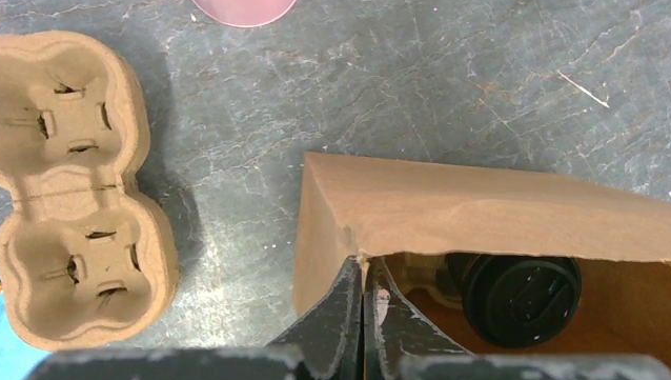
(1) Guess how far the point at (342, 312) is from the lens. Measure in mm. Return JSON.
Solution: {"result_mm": 96}
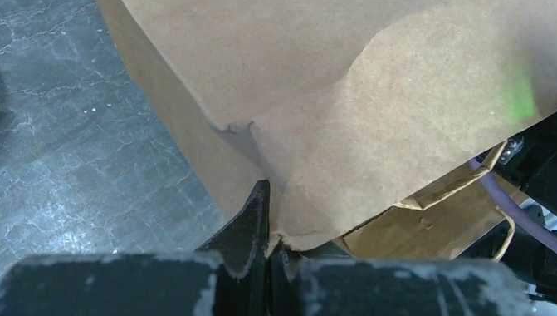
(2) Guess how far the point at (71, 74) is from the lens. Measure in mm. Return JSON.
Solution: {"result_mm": 317}
